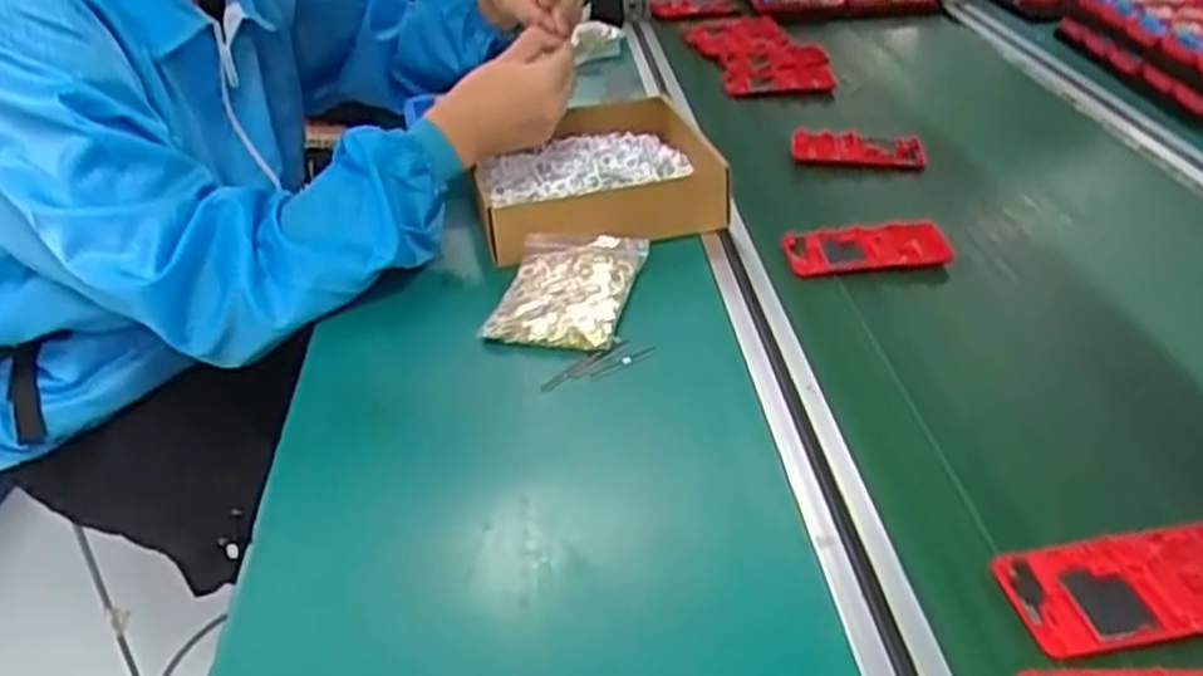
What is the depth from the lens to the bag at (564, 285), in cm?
72.9
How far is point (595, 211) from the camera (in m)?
0.827
